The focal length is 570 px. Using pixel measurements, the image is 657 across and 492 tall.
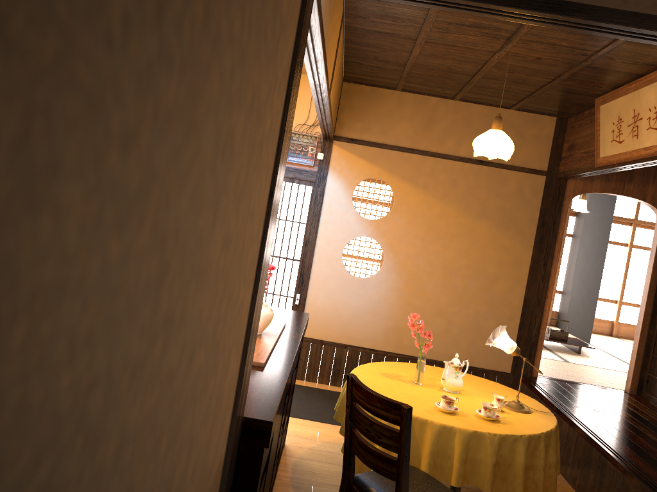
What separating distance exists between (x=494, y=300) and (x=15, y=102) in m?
5.68

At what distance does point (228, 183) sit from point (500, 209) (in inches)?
194

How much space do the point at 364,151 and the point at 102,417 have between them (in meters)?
5.17

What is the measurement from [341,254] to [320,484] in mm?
2517

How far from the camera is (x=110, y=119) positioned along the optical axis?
537mm

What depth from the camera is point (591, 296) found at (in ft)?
28.6

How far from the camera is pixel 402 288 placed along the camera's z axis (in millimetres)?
5706

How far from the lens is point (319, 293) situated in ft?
18.8

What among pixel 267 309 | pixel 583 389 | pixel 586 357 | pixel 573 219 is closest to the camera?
pixel 267 309

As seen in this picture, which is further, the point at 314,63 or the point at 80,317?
the point at 314,63

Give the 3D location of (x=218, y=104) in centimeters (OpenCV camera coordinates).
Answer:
(-18, -21, 93)

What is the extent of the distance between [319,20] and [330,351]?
4.08m

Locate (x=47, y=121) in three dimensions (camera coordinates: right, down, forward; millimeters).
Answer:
(-212, -82, 429)

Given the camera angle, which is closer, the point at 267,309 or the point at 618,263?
the point at 267,309

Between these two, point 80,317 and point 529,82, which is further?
point 529,82

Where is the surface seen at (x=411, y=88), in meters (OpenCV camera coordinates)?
(0.80, -1.37, 5.51)

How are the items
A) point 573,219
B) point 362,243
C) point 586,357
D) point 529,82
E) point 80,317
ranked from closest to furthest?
1. point 80,317
2. point 529,82
3. point 586,357
4. point 573,219
5. point 362,243

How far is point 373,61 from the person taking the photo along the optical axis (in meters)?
4.83

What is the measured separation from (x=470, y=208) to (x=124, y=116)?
5359mm

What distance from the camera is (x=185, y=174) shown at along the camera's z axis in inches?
32.1

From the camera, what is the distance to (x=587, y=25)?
1.83 meters

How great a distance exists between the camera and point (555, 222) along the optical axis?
222 inches

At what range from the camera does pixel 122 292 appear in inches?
25.4
